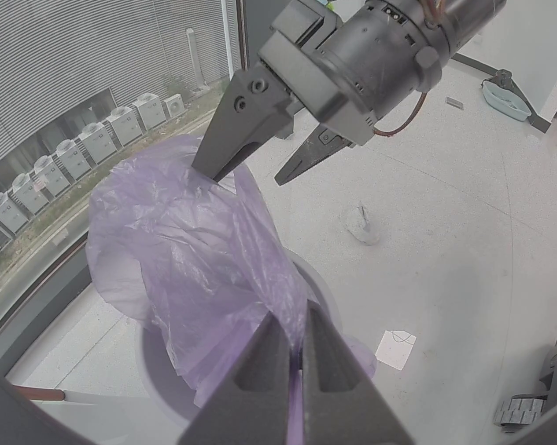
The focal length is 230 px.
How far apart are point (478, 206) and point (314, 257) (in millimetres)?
584

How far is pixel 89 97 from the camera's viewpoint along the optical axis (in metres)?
0.350

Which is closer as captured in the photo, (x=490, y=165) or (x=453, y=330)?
(x=453, y=330)

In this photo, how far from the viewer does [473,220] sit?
570mm

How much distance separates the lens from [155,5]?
326 mm

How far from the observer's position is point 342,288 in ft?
1.619

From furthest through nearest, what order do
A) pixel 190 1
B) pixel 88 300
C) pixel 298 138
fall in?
pixel 298 138
pixel 88 300
pixel 190 1

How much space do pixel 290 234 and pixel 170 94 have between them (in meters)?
0.478

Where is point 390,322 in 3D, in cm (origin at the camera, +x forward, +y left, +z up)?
(44.3, -23.2, -21.9)

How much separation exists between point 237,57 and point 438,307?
882 mm

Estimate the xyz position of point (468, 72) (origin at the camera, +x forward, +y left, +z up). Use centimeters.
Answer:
(142.9, -178.6, 133.4)

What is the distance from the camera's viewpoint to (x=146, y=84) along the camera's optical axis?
1.429 ft

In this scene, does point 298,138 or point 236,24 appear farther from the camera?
point 298,138

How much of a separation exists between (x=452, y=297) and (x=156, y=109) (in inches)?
34.04

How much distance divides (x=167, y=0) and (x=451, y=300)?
3.157 feet

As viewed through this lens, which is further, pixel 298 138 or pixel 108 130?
pixel 298 138

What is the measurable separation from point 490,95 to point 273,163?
1.677m

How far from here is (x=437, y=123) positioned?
86.7 centimetres

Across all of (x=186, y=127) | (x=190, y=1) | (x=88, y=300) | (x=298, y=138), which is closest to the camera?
(x=190, y=1)

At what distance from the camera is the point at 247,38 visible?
21.46 inches

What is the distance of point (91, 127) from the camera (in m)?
0.389

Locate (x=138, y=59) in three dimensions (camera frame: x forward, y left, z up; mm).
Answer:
(383, 321, 351)

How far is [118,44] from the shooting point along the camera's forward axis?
328 mm
